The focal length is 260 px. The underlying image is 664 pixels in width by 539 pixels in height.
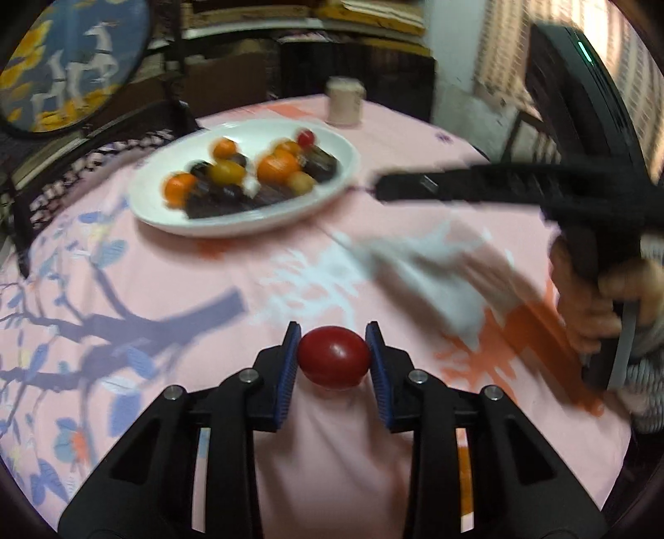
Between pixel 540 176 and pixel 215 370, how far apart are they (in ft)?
0.592

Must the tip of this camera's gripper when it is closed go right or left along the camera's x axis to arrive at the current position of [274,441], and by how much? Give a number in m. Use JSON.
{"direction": "left", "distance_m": 0.030}

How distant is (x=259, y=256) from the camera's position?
193mm

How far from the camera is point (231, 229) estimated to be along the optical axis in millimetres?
175

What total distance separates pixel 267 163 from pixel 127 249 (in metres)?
0.159

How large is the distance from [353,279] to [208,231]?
113 millimetres

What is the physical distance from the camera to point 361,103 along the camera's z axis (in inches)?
15.61

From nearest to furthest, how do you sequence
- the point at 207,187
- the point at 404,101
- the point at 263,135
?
the point at 207,187 < the point at 263,135 < the point at 404,101

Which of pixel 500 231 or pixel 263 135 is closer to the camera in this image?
pixel 500 231

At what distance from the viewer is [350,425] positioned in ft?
0.378

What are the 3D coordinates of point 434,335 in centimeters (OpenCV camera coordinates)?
(6.8, 4.8, 15.5)

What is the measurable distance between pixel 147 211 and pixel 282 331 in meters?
0.174

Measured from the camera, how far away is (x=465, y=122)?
1.261 m

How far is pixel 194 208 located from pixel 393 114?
1.596 ft

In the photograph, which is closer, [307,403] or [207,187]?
[307,403]

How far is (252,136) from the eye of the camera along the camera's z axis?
12.91 inches

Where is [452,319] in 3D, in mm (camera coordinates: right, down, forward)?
(85, 40, 163)

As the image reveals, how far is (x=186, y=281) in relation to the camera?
0.171 meters

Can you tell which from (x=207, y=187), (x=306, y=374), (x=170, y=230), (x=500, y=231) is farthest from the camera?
(x=500, y=231)

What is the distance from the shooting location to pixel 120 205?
0.229 metres

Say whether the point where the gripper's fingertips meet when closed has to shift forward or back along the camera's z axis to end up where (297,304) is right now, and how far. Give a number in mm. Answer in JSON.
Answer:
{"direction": "forward", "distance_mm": 36}

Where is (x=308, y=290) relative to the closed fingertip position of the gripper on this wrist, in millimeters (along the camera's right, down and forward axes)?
(-16, -16, 44)

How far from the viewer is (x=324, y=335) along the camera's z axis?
0.110 metres

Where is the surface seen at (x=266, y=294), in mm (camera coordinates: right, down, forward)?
(-45, 21, 170)

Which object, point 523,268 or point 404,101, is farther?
point 404,101

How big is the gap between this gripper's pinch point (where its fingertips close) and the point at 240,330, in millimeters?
61

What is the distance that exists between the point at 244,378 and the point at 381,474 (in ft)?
0.296
